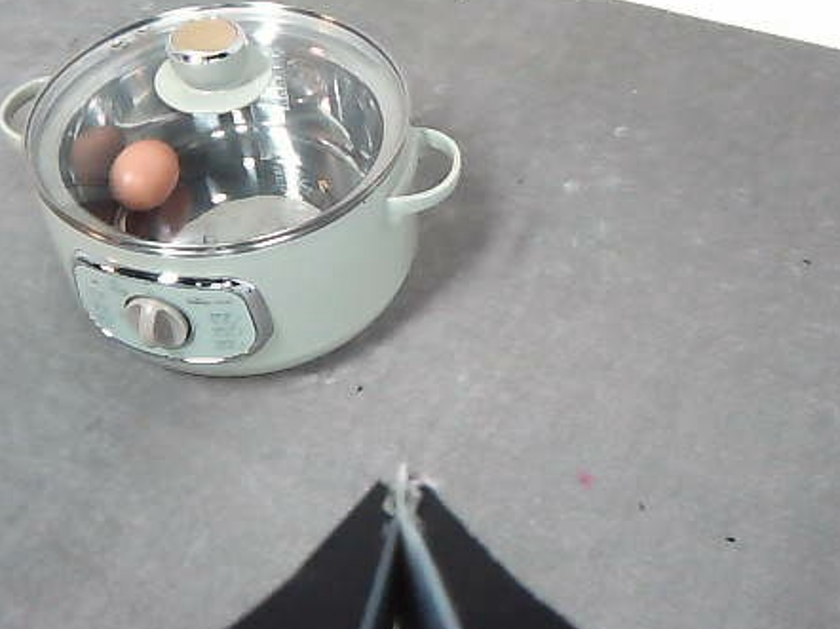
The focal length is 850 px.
What width must the gripper clear to close on the brown egg at (147, 166)? Use centimeters. Tell me briefly.
Around 4.3 cm, I'd say.
Give me the direct distance from the lid at (217, 128) to the brown egg at (147, 166). Use centimeters. Tell me briefly.
Approximately 5.6 cm.
Can I get the width of the pot? Use centimeters. Answer in a sentence.
I'd estimate 22.8 cm.
Could you estimate how far the lid is from the camera? Use centimeters. Tell me briefly.
Depth: 60.2 cm.
